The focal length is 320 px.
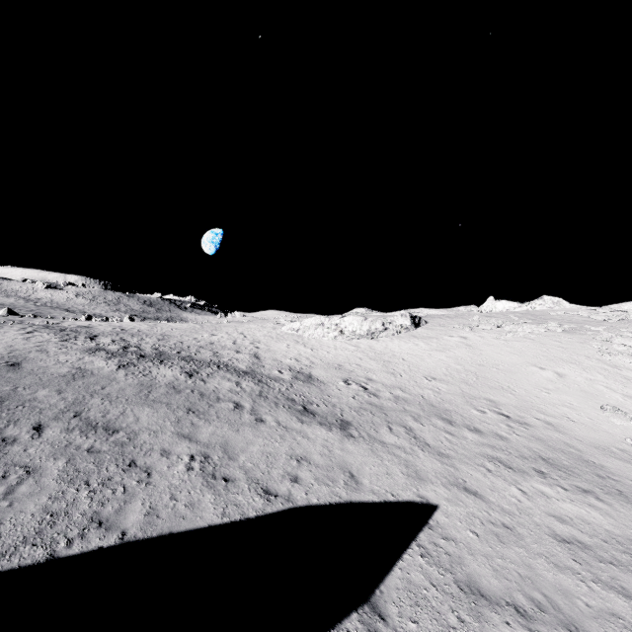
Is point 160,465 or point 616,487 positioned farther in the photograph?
point 616,487

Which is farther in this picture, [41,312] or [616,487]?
[41,312]

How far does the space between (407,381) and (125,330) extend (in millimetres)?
30142

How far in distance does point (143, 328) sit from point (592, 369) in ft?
141

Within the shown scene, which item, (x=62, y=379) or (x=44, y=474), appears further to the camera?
(x=62, y=379)

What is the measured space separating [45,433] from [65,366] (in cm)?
774

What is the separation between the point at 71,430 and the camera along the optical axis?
10.2 meters

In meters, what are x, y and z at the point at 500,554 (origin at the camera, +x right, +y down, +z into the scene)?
(4.68, 6.06, 8.03)

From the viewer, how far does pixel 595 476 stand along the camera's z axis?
1223 centimetres

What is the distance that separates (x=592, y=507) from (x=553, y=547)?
3.32 meters

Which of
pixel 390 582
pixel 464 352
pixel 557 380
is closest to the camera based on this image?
pixel 390 582

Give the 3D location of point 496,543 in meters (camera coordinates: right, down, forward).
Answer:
(4.79, 6.05, 8.40)

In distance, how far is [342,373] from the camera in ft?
72.4

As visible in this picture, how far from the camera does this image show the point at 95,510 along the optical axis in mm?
7277

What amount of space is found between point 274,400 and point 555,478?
472 inches

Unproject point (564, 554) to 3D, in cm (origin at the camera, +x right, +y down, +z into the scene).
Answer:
(655, 629, 834)

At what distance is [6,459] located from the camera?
8.30 m

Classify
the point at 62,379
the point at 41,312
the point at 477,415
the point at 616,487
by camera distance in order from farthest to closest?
1. the point at 41,312
2. the point at 477,415
3. the point at 62,379
4. the point at 616,487

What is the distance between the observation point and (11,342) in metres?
20.1

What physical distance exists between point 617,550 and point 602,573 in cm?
143

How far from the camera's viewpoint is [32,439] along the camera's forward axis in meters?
9.32

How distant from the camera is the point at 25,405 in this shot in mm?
11203

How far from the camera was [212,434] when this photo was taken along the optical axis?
458 inches
